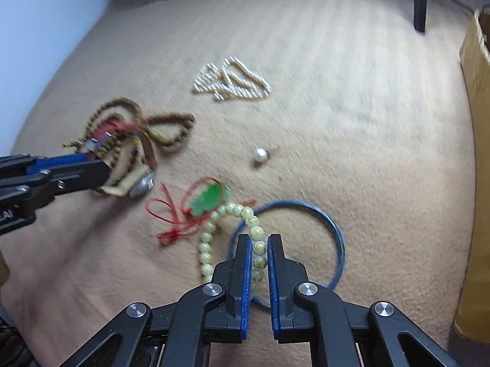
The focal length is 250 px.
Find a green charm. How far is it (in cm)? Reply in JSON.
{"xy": [216, 194], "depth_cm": 16.8}
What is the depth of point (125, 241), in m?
0.17
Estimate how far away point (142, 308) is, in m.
0.07
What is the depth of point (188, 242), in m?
0.16
